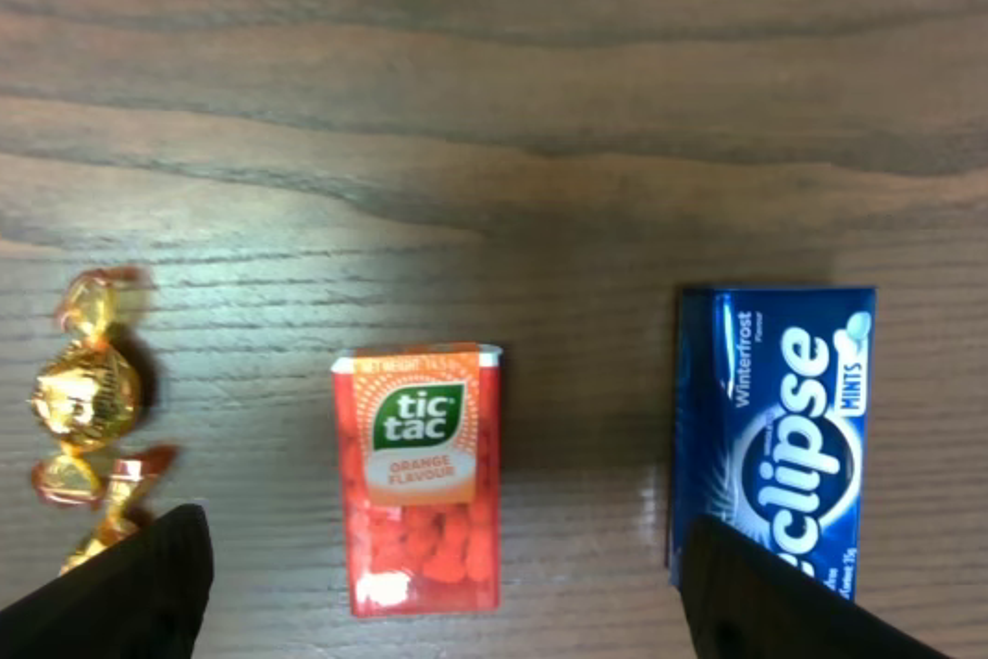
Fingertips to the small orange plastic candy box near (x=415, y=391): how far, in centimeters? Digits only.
4.5
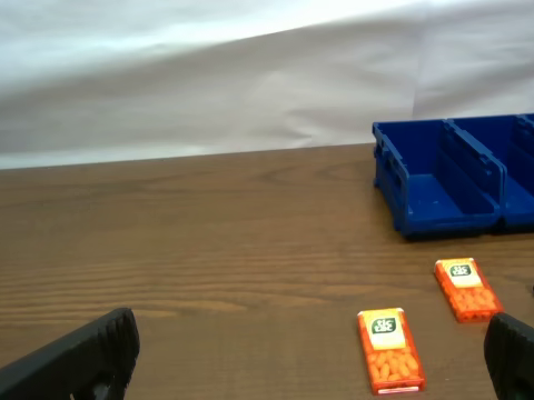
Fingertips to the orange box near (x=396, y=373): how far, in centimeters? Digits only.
19.2
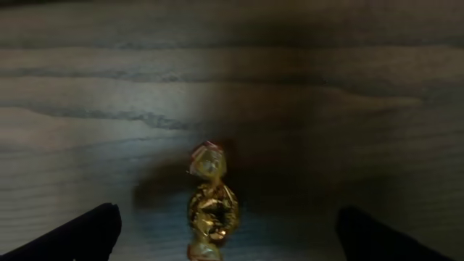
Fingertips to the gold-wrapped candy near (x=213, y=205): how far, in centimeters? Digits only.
0.7
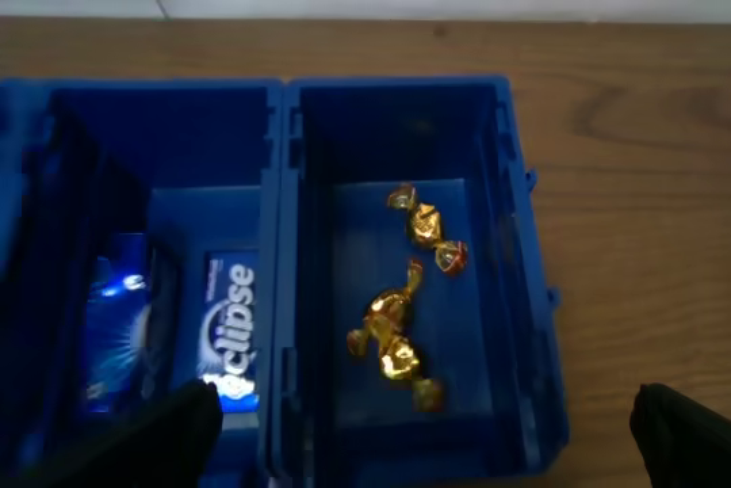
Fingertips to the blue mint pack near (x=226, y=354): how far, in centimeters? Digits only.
13.0
